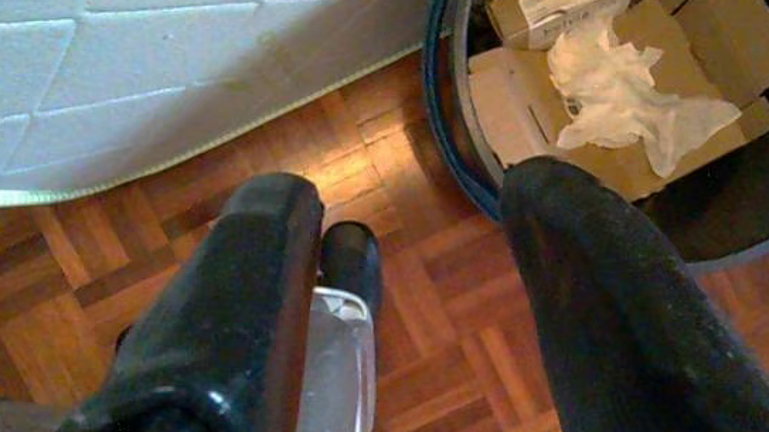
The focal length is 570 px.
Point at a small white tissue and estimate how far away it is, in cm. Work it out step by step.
Position in the image: (599, 72)
Endpoints: (548, 53), (684, 154)
Size in the image = √((684 - 548)² + (154 - 53)²) = 169 px
Physical size ≈ 13.7 cm
Depth = focal length × physical size / size in the image = 570 × 13.7 / 169 = 46.2 cm
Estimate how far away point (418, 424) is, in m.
0.646
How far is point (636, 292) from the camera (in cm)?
6.1
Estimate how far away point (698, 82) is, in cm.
44.4
